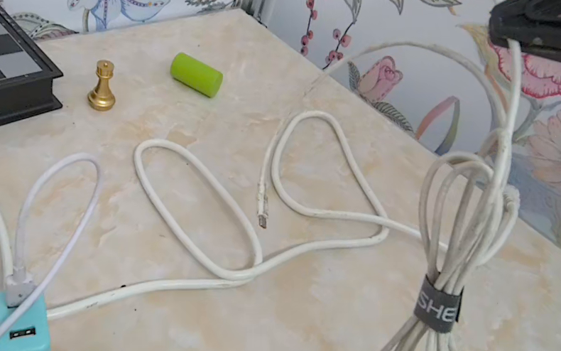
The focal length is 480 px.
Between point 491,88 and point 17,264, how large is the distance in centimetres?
60.2

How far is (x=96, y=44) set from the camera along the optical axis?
570 millimetres

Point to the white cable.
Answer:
[441,239]

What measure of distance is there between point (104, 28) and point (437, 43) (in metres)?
0.45

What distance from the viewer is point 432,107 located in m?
0.71

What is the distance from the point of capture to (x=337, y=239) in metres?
0.46

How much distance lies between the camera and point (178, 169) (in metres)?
0.46

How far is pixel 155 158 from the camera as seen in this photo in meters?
0.46

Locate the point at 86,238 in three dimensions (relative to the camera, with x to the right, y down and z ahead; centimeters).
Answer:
(-15.9, 4.8, 36.4)

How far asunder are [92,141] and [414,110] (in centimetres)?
46.7

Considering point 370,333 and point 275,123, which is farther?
point 275,123

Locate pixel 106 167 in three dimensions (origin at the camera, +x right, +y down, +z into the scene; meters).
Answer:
(-0.164, -0.007, 0.426)

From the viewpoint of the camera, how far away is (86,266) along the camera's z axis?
0.35 metres

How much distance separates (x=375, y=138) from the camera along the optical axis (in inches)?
24.52

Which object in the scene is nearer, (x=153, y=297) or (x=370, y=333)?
(x=153, y=297)

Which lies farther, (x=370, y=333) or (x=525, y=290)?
(x=525, y=290)

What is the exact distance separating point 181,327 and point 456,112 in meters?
0.50

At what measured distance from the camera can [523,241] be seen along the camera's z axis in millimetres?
564
